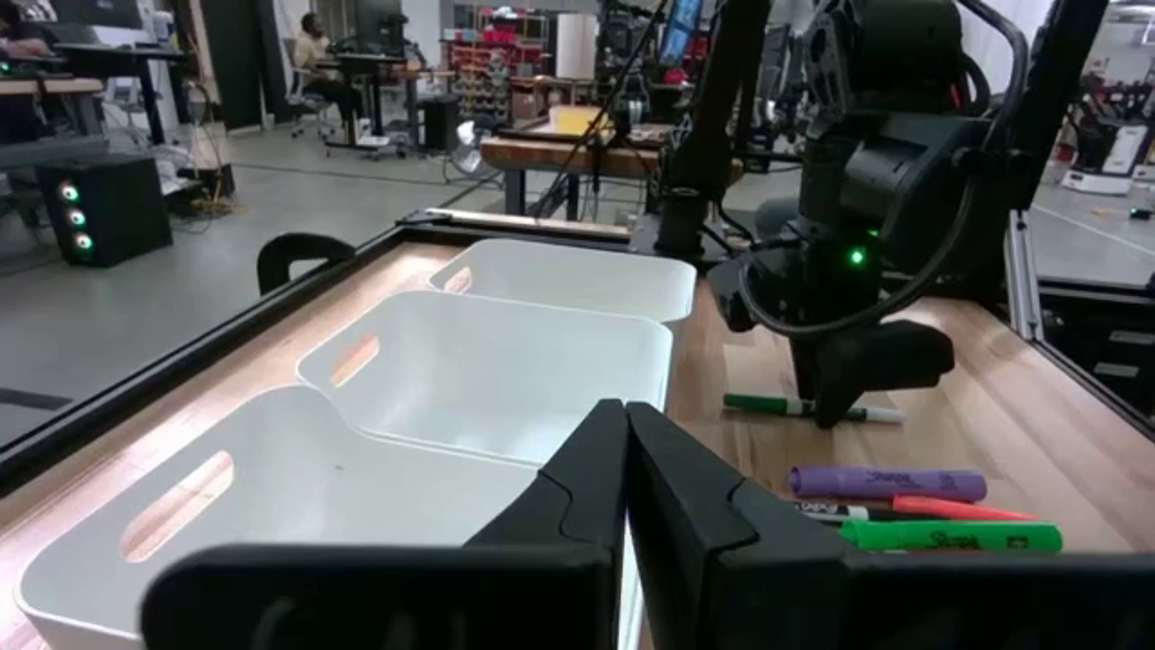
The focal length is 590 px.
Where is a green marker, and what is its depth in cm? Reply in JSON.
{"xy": [908, 535], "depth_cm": 31.3}
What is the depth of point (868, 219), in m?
0.328
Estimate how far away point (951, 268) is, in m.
0.287
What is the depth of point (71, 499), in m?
0.318
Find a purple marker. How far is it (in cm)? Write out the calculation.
Location: (816, 481)
Edges: (789, 481), (986, 486)
Span in pixels = sqrt((986 - 789)^2 + (486 - 481)^2) = 197 px
Real span: about 11.9 cm
Distance = focal length * real span / span in pixels = 590 * 11.9 / 197 = 35.6 cm
